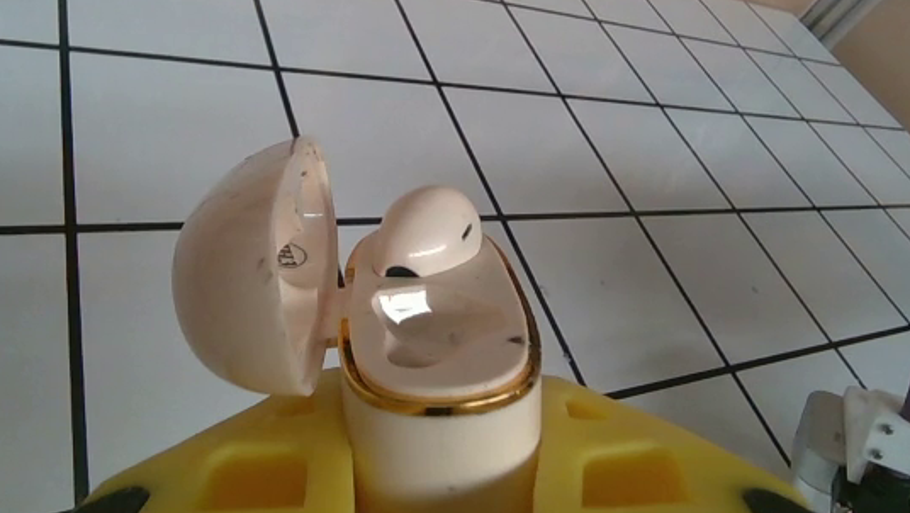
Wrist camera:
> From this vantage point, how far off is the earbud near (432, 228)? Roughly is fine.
About 9 cm.
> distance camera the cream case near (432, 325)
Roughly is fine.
About 8 cm.
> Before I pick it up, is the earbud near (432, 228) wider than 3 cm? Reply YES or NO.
NO.
